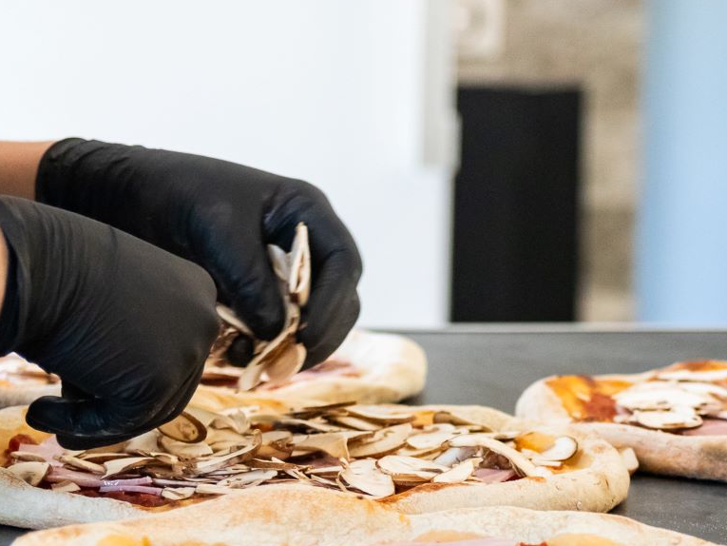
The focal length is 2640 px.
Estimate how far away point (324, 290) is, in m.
1.217
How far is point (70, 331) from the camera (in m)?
1.060
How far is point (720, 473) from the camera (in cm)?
123.3
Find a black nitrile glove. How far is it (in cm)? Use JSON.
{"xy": [216, 227], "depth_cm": 122.0}
